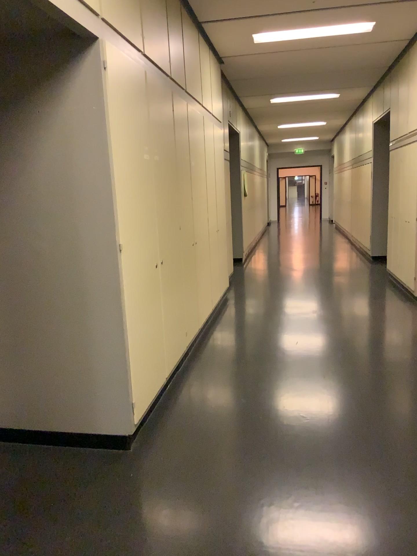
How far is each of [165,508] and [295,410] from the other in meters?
1.15

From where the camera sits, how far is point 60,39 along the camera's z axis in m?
2.20

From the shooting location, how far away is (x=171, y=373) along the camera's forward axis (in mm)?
3545

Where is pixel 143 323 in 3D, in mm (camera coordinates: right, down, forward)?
(-381, 307, 2748)

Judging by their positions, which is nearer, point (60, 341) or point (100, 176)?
point (100, 176)

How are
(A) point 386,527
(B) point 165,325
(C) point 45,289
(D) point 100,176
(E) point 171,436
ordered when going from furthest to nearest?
(B) point 165,325 → (E) point 171,436 → (C) point 45,289 → (D) point 100,176 → (A) point 386,527

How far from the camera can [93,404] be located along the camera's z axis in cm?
255

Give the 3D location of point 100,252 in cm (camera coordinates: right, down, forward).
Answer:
(-56, -10, 239)

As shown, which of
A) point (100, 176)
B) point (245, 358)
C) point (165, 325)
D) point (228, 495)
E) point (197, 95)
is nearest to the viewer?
point (228, 495)

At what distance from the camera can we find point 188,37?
13.5 feet

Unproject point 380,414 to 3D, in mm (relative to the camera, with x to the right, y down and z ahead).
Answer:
(1056, 875, 2832)

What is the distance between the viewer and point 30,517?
6.78ft

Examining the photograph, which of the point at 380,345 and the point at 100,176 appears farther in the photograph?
the point at 380,345

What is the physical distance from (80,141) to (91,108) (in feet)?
0.55

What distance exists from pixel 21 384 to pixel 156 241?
1.17 m

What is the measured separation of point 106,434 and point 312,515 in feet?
3.86

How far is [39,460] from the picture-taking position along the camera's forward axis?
249 centimetres

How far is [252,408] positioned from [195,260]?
1.66 meters

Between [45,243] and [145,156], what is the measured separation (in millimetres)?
821

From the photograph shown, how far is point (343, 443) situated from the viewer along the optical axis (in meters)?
2.54

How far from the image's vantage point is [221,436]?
8.77 ft

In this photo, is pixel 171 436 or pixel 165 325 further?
pixel 165 325

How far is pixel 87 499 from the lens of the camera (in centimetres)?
216
